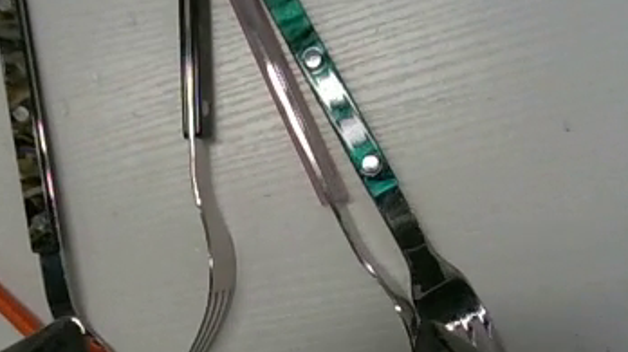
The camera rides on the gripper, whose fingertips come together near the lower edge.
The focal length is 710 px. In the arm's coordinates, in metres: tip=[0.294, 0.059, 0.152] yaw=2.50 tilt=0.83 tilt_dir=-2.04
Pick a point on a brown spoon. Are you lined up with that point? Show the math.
Brown spoon: pixel (29, 141)
Where the gripper would land if lowered straight down: (327, 277)
Offset right in the picture ≈ -0.123 m
Offset up in the picture ≈ 0.054 m
Picture right, in the arm's axes = (cos(yaw), sin(yaw)) = (cos(2.50), sin(2.50)) = (-0.801, 0.598)
Picture up, in the arm's axes = (-sin(yaw), cos(yaw)) = (-0.598, -0.801)
Move = offset right · picture right + offset up · picture up = -0.123 · (-0.801, 0.598) + 0.054 · (-0.598, -0.801) = (0.066, -0.117) m
Target = tip + move = (0.294, 0.059) + (0.066, -0.117) = (0.360, -0.058) m
Distance to move = √(0.066² + (-0.117)²) = 0.134 m
Lined up (within 0.02 m)? 0.134 ≥ 0.02, so no
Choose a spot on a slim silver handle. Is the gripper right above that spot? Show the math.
Slim silver handle: pixel (277, 87)
Where the gripper would land if lowered straight down: (327, 277)
Offset right in the picture ≈ -0.020 m
Offset up in the picture ≈ 0.075 m
Picture right, in the arm's axes = (cos(yaw), sin(yaw)) = (cos(2.50), sin(2.50)) = (-0.801, 0.598)
Picture up, in the arm's axes = (-sin(yaw), cos(yaw)) = (-0.598, -0.801)
Move = offset right · picture right + offset up · picture up = -0.020 · (-0.801, 0.598) + 0.075 · (-0.598, -0.801) = (-0.029, -0.072) m
Target = tip + move = (0.294, 0.059) + (-0.029, -0.072) = (0.265, -0.013) m
Distance to move = √((-0.029)² + (-0.072)²) = 0.078 m
Lined up (within 0.02 m)? 0.078 ≥ 0.02, so no
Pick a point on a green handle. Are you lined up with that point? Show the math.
Green handle: pixel (329, 87)
Where the gripper would land if lowered straight down: (327, 277)
Offset right in the picture ≈ 0.001 m
Offset up in the picture ≈ 0.074 m
Picture right, in the arm's axes = (cos(yaw), sin(yaw)) = (cos(2.50), sin(2.50)) = (-0.801, 0.598)
Picture up, in the arm's axes = (-sin(yaw), cos(yaw)) = (-0.598, -0.801)
Move = offset right · picture right + offset up · picture up = 0.001 · (-0.801, 0.598) + 0.074 · (-0.598, -0.801) = (-0.045, -0.059) m
Target = tip + move = (0.294, 0.059) + (-0.045, -0.059) = (0.249, 0.000) m
Distance to move = √((-0.045)² + (-0.059)²) = 0.074 m
Lined up (within 0.02 m)? 0.074 ≥ 0.02, so no
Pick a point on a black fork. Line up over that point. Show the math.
Black fork: pixel (193, 123)
Where the gripper would land if lowered straight down: (327, 277)
Offset right in the picture ≈ -0.053 m
Offset up in the picture ≈ 0.061 m
Picture right, in the arm's axes = (cos(yaw), sin(yaw)) = (cos(2.50), sin(2.50)) = (-0.801, 0.598)
Picture up, in the arm's axes = (-sin(yaw), cos(yaw)) = (-0.598, -0.801)
Move = offset right · picture right + offset up · picture up = -0.053 · (-0.801, 0.598) + 0.061 · (-0.598, -0.801) = (0.006, -0.081) m
Target = tip + move = (0.294, 0.059) + (0.006, -0.081) = (0.300, -0.022) m
Distance to move = √(0.006² + (-0.081)²) = 0.081 m
Lined up before the move (within 0.02 m)? 0.081 ≥ 0.02, so no
